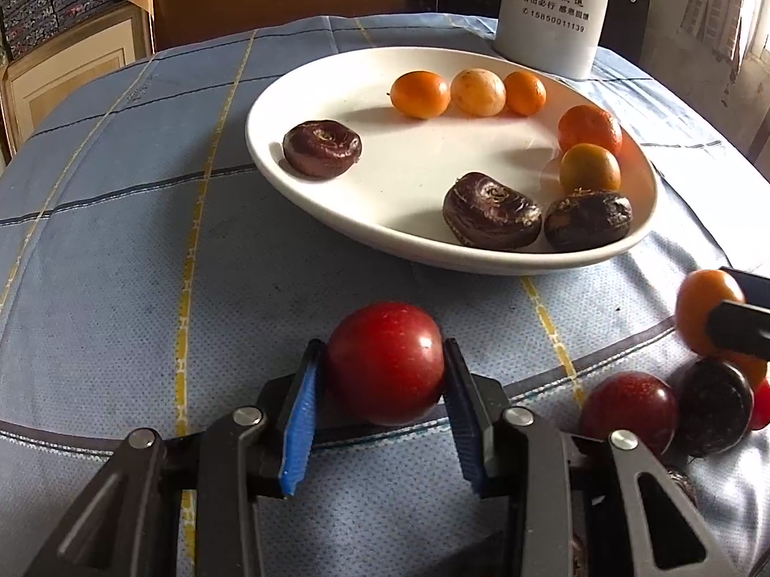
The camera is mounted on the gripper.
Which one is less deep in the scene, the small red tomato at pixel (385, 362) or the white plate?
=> the small red tomato
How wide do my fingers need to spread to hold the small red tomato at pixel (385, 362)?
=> 0.036 m
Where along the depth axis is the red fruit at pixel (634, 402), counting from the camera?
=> 0.090 m
